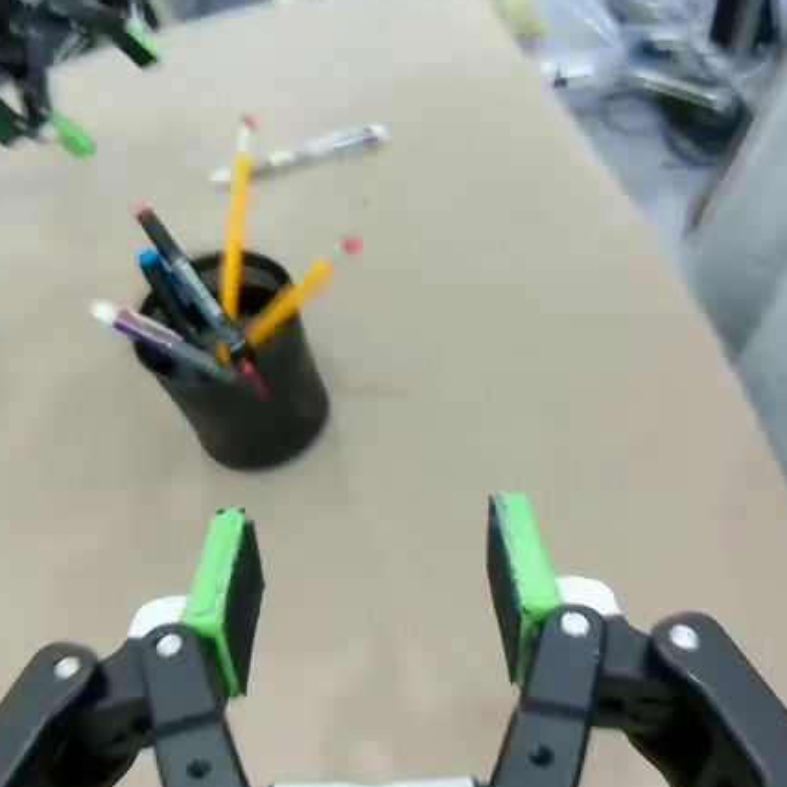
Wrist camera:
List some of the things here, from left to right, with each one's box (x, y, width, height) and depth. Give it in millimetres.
- purple and white pen: [90, 300, 150, 83], 289 mm
- black pen cup: [135, 253, 195, 217], 334 mm
- white pen: [210, 125, 179, 61], 499 mm
- yellow pencil: [245, 236, 116, 112], 293 mm

